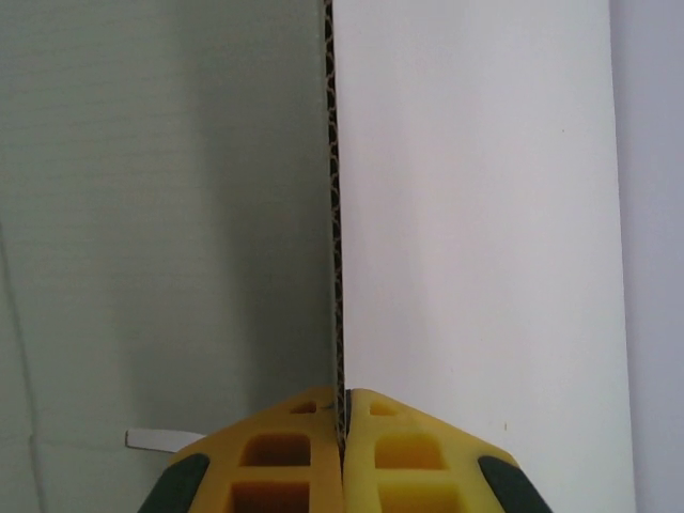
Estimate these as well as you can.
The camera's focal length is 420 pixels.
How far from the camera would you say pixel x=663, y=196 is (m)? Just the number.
0.405

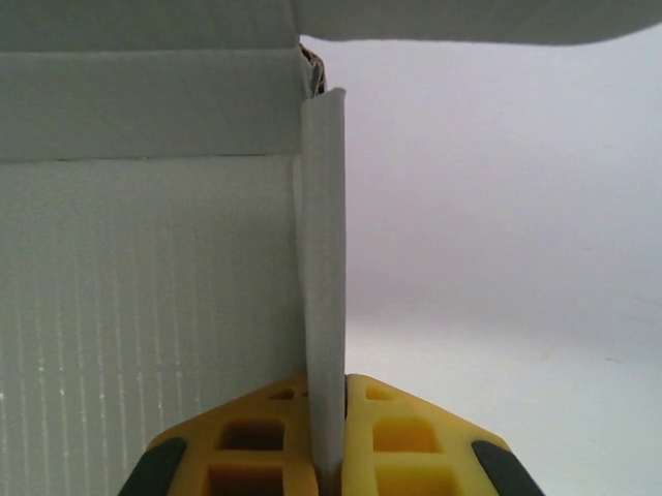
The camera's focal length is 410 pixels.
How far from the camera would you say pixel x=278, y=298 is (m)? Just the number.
0.126

